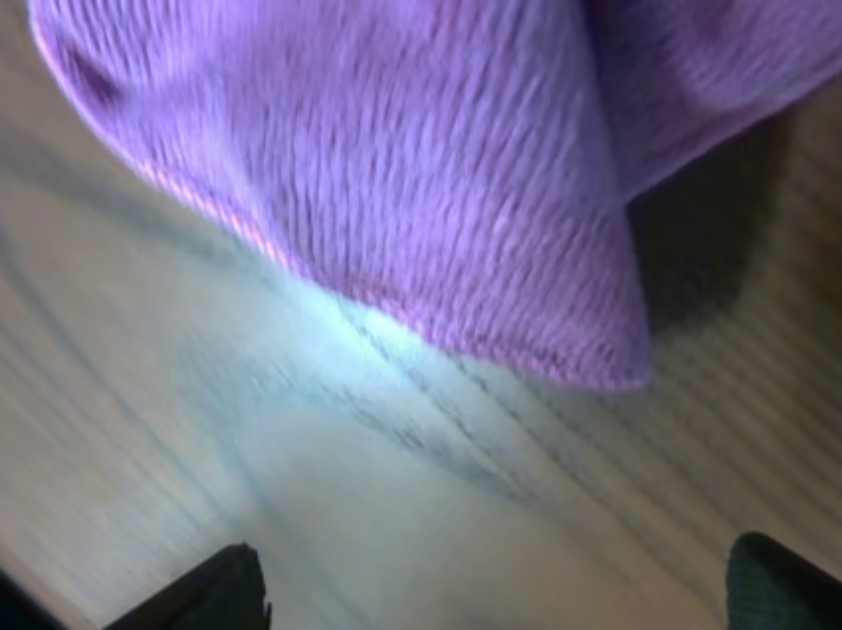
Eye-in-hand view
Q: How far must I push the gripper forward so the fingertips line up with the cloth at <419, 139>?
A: Roughly 0.4 inches
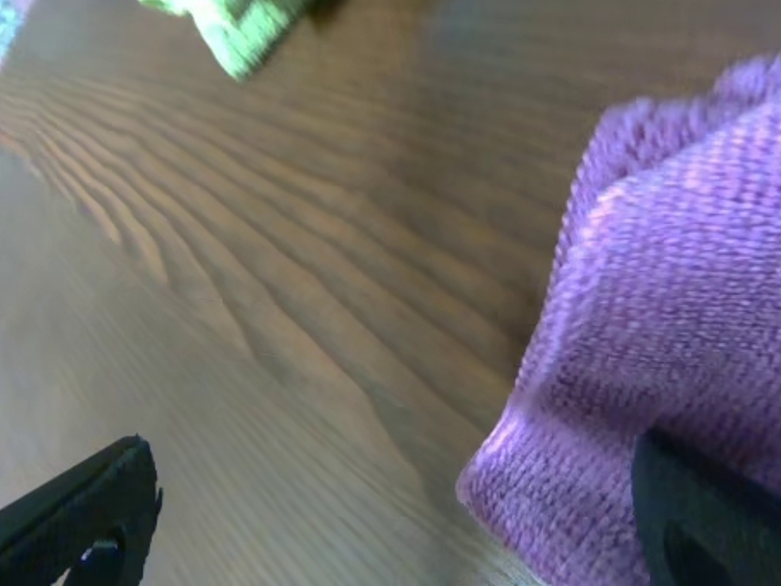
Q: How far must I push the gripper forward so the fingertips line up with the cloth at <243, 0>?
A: Roughly 6.5 inches
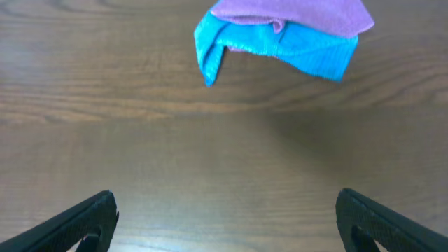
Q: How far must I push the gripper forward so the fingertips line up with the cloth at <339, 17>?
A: Roughly 10.3 inches
